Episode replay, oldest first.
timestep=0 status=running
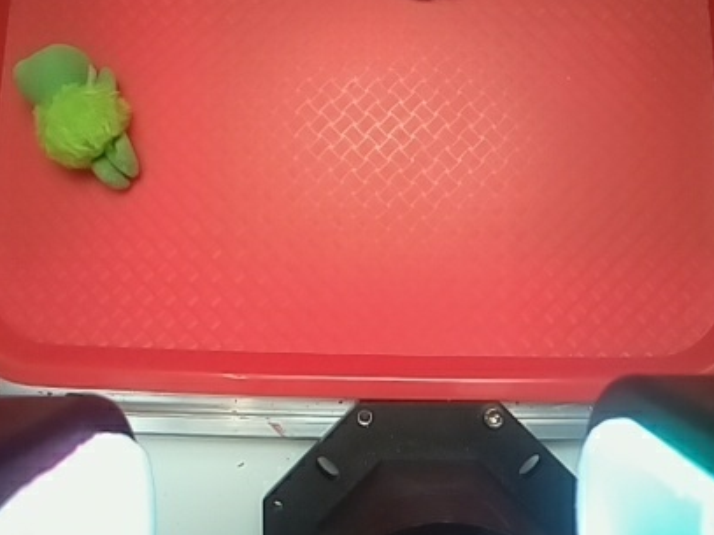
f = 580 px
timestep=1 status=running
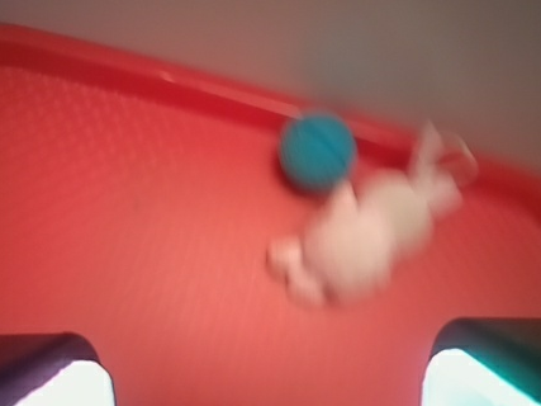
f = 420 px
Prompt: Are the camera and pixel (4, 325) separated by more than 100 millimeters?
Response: yes

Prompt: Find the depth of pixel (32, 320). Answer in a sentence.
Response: That's 203 millimeters.

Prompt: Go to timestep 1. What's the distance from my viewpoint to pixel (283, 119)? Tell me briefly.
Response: About 253 millimeters.

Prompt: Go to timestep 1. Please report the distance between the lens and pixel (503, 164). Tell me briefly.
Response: 262 millimeters or so.

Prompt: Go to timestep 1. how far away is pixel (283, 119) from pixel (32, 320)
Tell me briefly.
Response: Around 176 millimeters.

